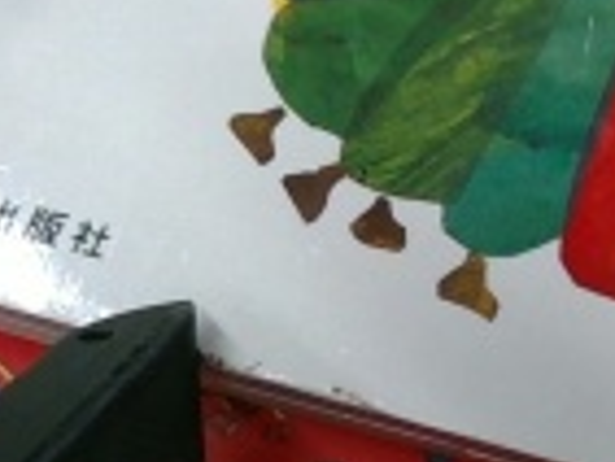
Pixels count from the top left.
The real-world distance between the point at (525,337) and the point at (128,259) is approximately 1.5 in.
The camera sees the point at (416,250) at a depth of 3.6 in.
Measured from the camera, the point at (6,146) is 4.0 in away.
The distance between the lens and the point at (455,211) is 3.6 in.
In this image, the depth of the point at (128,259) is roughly 3.7 in.
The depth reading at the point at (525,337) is 3.3 in.
